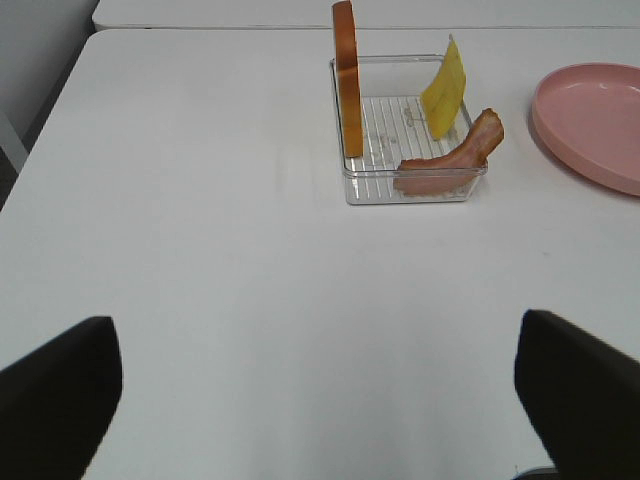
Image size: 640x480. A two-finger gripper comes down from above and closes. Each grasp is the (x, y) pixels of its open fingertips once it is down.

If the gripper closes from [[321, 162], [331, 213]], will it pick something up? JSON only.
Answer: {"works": false, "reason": "slips"}

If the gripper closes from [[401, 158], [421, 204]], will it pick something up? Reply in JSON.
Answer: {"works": true}

